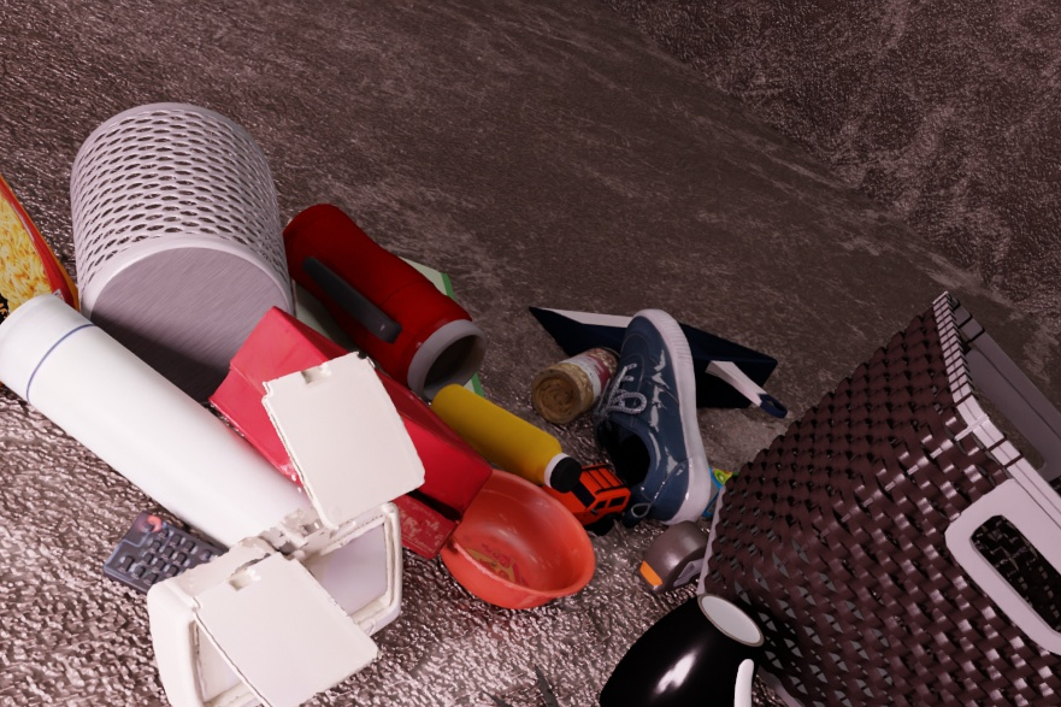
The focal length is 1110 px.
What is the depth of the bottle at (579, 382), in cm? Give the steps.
Opposite edges: (535, 410), (616, 355)
True size parallel to the image plane ≈ 9.5 cm
Apparent size = sqrt((616 - 535)^2 + (410 - 355)^2) = 98 px
Depth = focal length * true size / apparent size = 1110 * 9.5 / 98 = 107.6 cm
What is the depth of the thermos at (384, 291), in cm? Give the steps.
Opposite edges: (285, 226), (471, 377)
True size parallel to the image plane ≈ 20.6 cm
Apparent size = sqrt((471 - 285)^2 + (377 - 226)^2) = 240 px
Depth = focal length * true size / apparent size = 1110 * 20.6 / 240 = 95.3 cm
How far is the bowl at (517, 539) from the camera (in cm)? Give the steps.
Opposite edges: (466, 509), (583, 588)
True size parallel to the image plane ≈ 10.4 cm
Apparent size = sqrt((583 - 466)^2 + (588 - 509)^2) = 141 px
Depth = focal length * true size / apparent size = 1110 * 10.4 / 141 = 81.9 cm
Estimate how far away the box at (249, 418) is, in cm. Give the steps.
Opposite edges: (231, 359), (467, 509)
True size parallel to the image plane ≈ 18.6 cm
Apparent size = sqrt((467 - 231)^2 + (509 - 359)^2) = 280 px
Depth = focal length * true size / apparent size = 1110 * 18.6 / 280 = 73.7 cm
